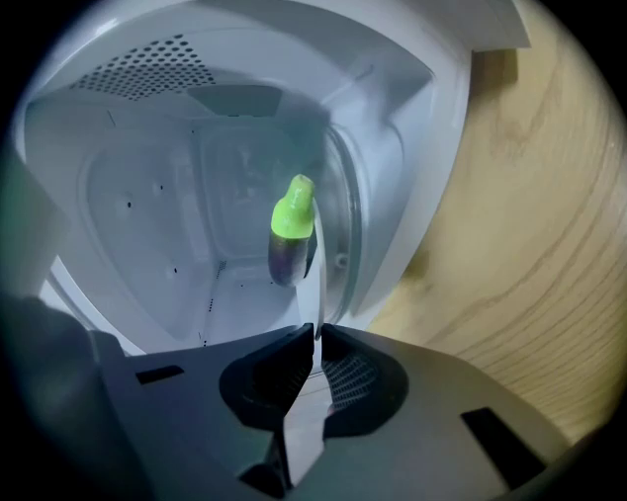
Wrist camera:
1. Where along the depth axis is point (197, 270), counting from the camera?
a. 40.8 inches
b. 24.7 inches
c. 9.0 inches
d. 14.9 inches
c
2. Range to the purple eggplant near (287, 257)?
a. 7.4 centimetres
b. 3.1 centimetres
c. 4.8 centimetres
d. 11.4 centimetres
d
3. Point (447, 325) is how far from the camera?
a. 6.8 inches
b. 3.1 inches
b
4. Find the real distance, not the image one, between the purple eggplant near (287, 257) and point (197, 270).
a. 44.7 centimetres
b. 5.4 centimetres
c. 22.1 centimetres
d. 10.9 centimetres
c
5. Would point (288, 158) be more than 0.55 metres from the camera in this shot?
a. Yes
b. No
b
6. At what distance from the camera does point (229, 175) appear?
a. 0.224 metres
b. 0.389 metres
a
